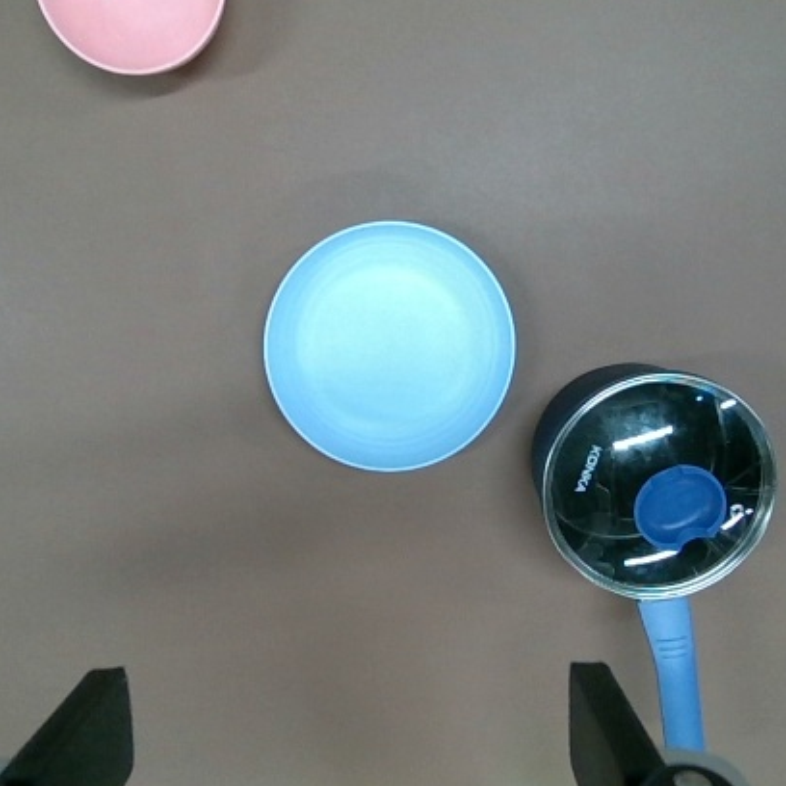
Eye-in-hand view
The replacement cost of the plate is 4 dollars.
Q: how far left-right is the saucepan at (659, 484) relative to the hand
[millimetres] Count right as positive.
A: 186
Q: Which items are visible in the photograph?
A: The photograph shows a pink dish, a light blue plate, a lidded pan with a handle, and two dark gripper fingers.
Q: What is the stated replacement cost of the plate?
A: 4 dollars
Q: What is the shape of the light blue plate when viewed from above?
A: It is circular.
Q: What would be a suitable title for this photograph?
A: Kitchenware on a Plain Surface
